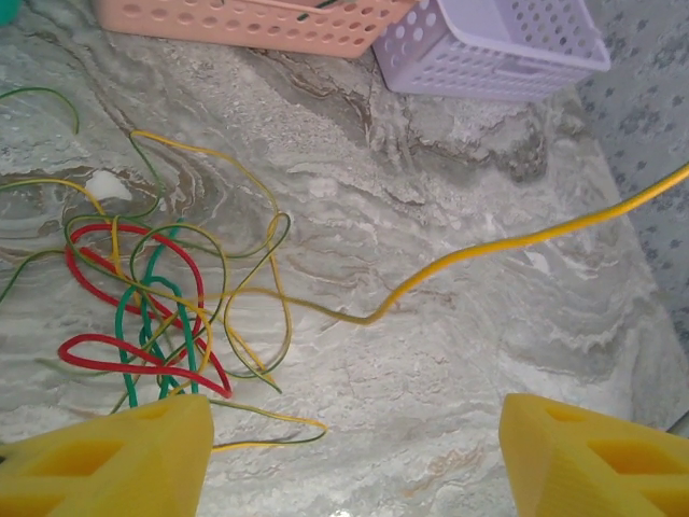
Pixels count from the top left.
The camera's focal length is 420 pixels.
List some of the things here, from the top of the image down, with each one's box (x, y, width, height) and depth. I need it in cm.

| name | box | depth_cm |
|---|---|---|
| pink plastic basket | [94, 0, 324, 58] | 30.1 |
| lavender plastic basket | [374, 0, 236, 101] | 32.0 |

